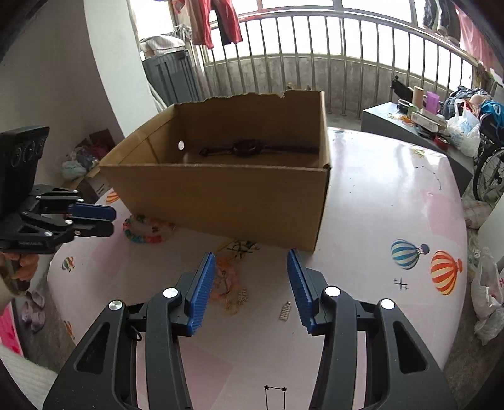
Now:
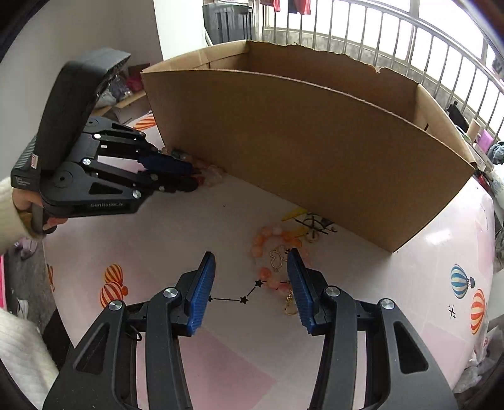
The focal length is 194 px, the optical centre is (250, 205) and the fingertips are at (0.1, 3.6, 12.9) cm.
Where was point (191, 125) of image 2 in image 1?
[144, 194]
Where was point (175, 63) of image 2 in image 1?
[122, 148]
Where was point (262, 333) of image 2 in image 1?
[214, 330]
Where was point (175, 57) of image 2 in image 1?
[121, 142]
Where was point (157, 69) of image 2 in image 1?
[109, 161]
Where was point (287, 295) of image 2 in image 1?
[225, 302]
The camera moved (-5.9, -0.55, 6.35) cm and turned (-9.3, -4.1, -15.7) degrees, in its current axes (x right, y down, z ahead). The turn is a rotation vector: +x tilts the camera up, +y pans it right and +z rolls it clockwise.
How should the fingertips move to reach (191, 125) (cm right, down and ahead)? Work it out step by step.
Match in image 1: (144, 194)
Lens distortion: too large to triangulate
Depth ~ 17.1 cm
Right of the camera ~ -5.7 cm
Down from the camera ~ -7.9 cm
Offset = (right, down, depth) - fingertips = (-5.7, -7.9, 17.1) - (0.1, 3.6, 12.9) = (-5.8, -11.5, 4.2) cm
If I closed now, would that point be between the fingertips? no
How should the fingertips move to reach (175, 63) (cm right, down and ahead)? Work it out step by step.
Match in image 1: (122, 148)
Lens distortion: too large to triangulate
Depth ~ 17.7 cm
Right of the camera ~ -9.2 cm
Down from the camera ~ -17.6 cm
Offset = (right, down, depth) - fingertips = (-9.2, -17.6, 17.7) - (0.1, 3.6, 12.9) = (-9.3, -21.2, 4.8) cm
If I closed now, would that point be between the fingertips? no
